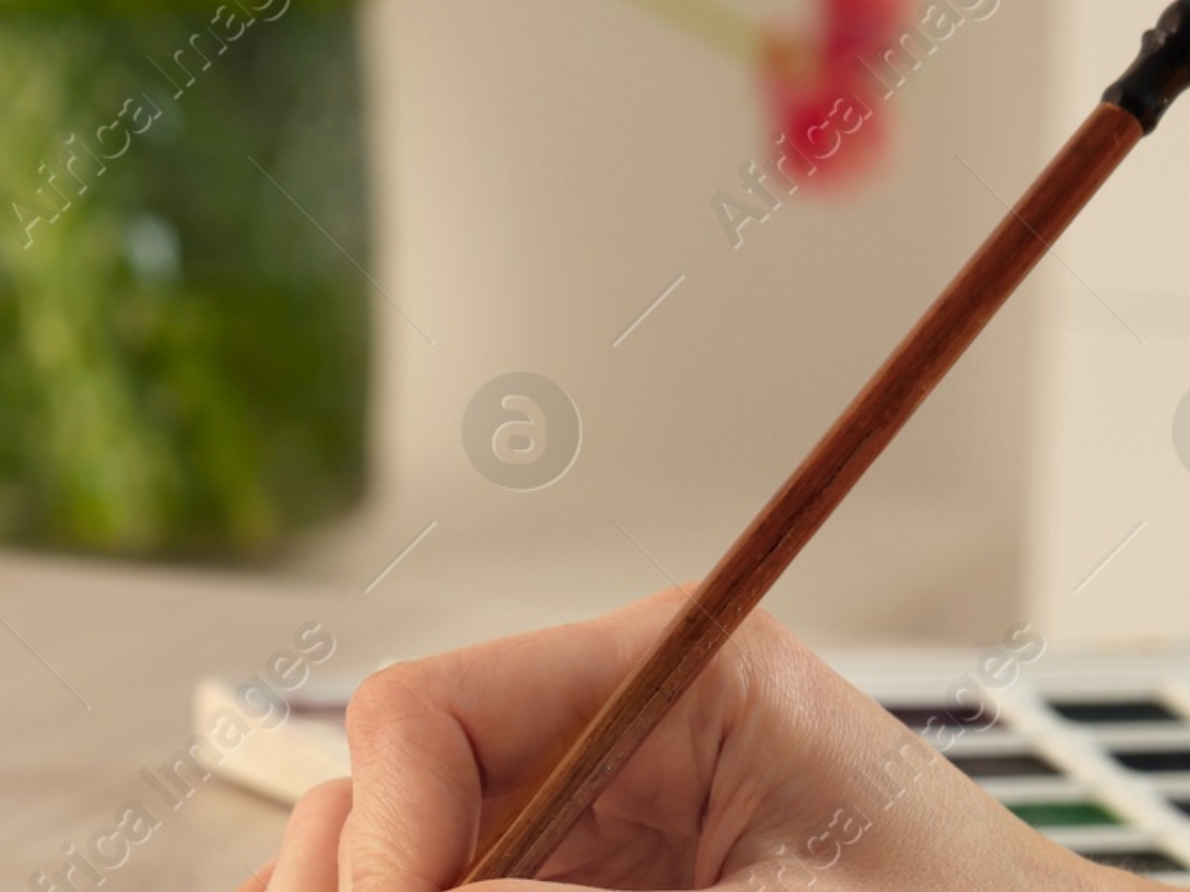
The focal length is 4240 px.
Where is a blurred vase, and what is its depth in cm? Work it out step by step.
Position in the image: (118, 276)
Endpoints: (95, 15), (139, 555)
Size in the image = √((139 − 95)² + (555 − 15)²) = 542 px
True size ≈ 17.7 cm
Distance from the camera = focal length × true size ÷ size in the image = 4240 × 17.7 ÷ 542 = 138.5 cm
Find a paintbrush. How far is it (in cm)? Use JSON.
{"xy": [734, 594], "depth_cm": 54.4}
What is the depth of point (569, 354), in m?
1.59
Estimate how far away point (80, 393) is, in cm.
137.9
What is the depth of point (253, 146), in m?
1.37
